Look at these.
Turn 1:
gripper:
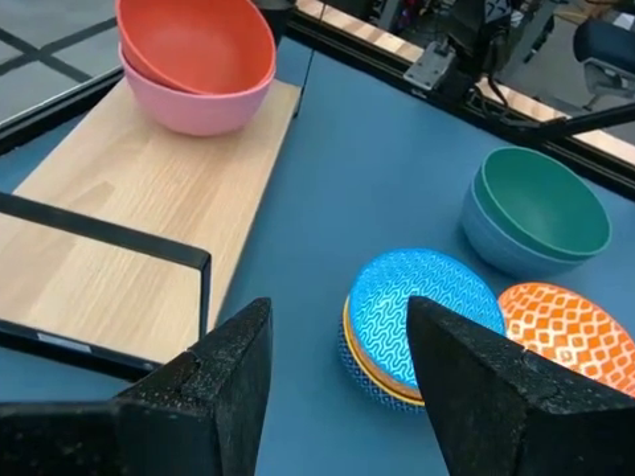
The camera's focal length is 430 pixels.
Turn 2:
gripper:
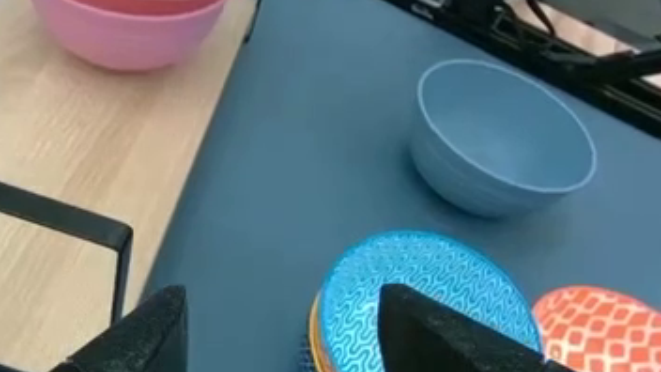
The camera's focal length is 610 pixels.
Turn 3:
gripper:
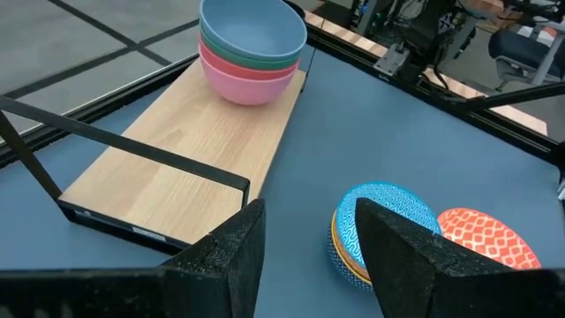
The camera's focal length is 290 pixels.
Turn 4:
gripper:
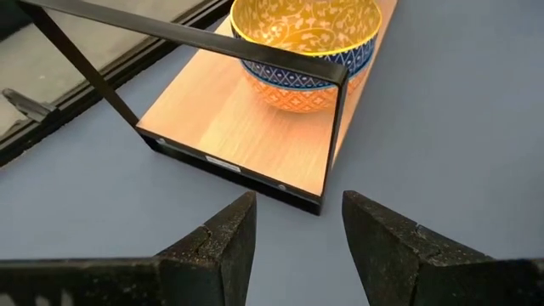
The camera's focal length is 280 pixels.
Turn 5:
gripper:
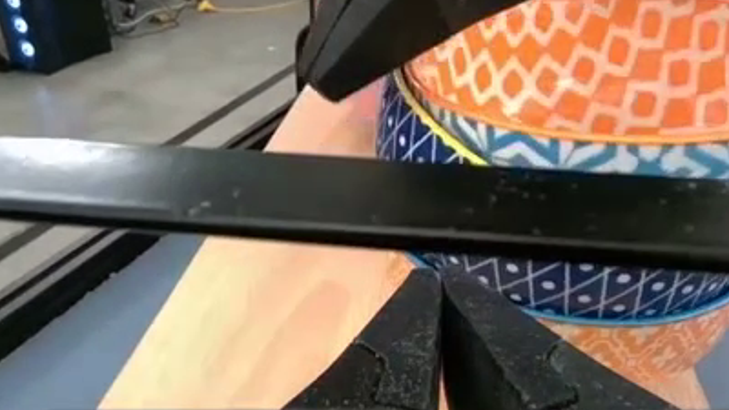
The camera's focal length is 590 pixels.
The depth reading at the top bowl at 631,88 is 19.0 cm.
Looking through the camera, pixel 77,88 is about 249.2 cm away.
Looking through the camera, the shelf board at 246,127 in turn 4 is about 26.6 cm away.
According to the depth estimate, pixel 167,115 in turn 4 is 27.9 cm from the camera.
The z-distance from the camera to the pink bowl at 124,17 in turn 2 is 36.8 cm.
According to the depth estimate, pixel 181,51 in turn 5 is 292.0 cm from the camera.
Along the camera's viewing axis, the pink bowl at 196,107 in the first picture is 37.7 cm out.
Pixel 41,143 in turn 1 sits 43.9 cm from the camera.
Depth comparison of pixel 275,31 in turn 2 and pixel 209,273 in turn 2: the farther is pixel 275,31 in turn 2.
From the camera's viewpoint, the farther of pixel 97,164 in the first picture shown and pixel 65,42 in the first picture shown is pixel 65,42 in the first picture shown.
